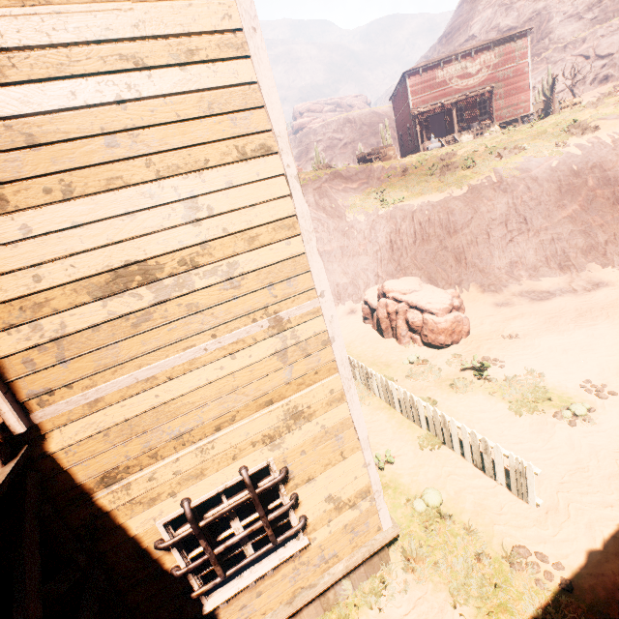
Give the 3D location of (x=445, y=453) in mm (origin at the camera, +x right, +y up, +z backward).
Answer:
(3142, -3321, -7156)

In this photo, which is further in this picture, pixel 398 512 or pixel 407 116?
pixel 407 116

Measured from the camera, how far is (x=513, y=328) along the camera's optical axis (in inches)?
442

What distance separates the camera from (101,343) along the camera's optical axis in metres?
2.90

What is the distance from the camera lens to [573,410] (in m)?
7.07

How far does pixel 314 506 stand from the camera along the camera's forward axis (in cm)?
433

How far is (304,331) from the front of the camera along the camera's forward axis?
373 centimetres

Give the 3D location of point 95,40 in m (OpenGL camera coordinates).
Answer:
(-1.72, 2.16, -2.48)

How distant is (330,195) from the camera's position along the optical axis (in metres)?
21.9

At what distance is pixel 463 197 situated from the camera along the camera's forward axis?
1603 centimetres

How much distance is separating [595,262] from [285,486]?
1619 centimetres

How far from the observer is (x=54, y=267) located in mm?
2662

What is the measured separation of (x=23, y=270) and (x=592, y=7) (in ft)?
220

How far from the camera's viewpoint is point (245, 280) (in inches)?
131

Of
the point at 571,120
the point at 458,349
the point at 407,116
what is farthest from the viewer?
the point at 407,116

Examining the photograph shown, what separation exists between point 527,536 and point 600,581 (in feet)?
3.04

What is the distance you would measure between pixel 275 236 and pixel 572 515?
22.4 ft

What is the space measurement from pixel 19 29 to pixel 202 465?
13.7ft

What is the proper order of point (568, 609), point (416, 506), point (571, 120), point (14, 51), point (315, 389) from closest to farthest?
point (14, 51) → point (315, 389) → point (568, 609) → point (416, 506) → point (571, 120)

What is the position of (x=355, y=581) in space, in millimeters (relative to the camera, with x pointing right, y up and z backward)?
(760, -4502, -5117)

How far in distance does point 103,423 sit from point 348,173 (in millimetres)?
24730

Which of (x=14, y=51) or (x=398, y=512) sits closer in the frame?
(x=14, y=51)

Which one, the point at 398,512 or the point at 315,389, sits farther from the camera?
the point at 398,512
